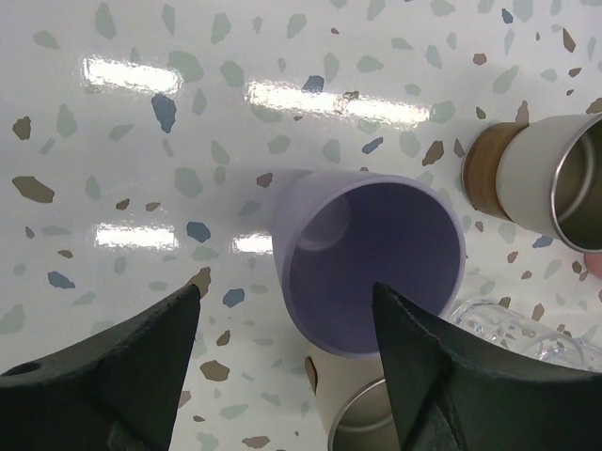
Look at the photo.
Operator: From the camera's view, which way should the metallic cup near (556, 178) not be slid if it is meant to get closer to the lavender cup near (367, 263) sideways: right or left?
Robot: right
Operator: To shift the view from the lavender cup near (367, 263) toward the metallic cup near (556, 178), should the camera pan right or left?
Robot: right
